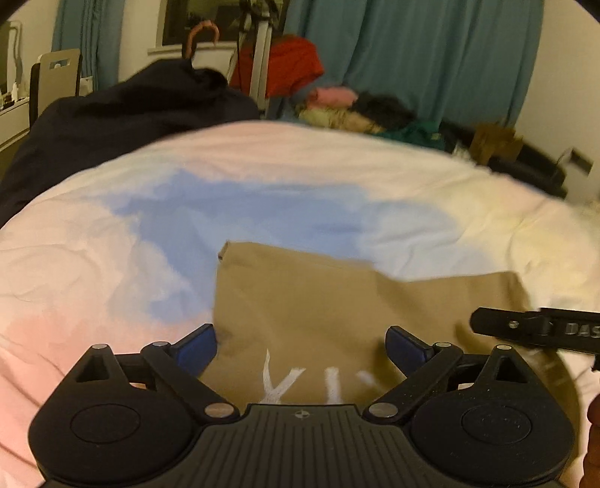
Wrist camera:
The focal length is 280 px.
- How much distance separates the camera from pixel (446, 191)? Tell me briefly.
- 41.4 centimetres from the camera.
- Under 160 centimetres from the camera, pixel (318, 124)? (Y/N)
- Y.
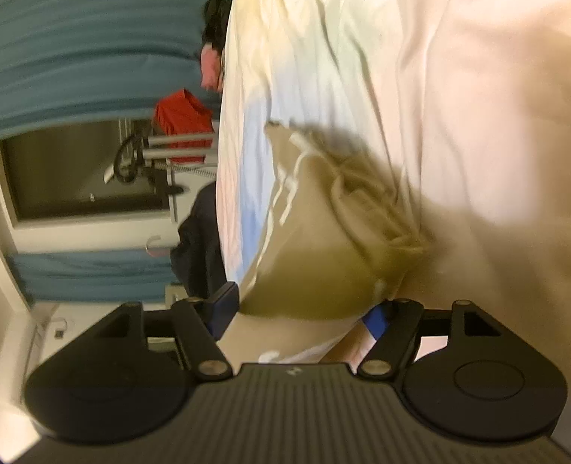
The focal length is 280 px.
- How much distance separates the camera from pixel (71, 294)? Tell me briefly.
- 180.2 centimetres from the camera.
- Under 75 centimetres from the camera, pixel (184, 184)? (Y/N)
- N.
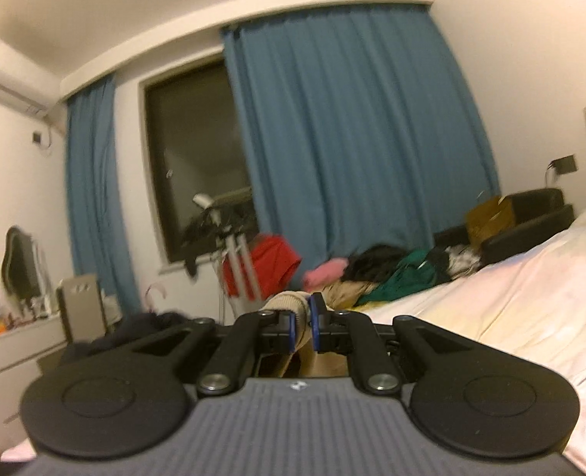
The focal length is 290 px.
- How much distance separates the camera from pixel (110, 211)? Tell me briefly.
- 175.0 centimetres from the camera.
- Under 300 centimetres from the camera, pixel (526, 174)? (Y/N)
- Y.
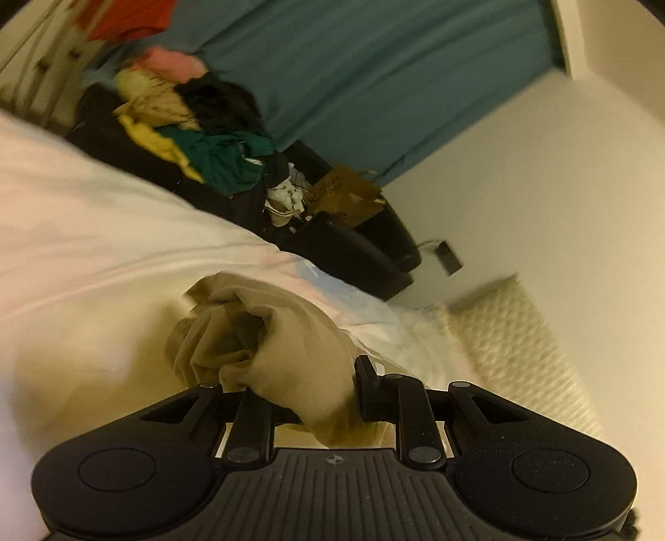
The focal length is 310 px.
- How much distance separates the camera from pixel (533, 279)? Tell me briefly.
- 116.4 centimetres from the camera.
- Under 8.3 centimetres from the camera, pixel (88, 398)? (Y/N)
- N.
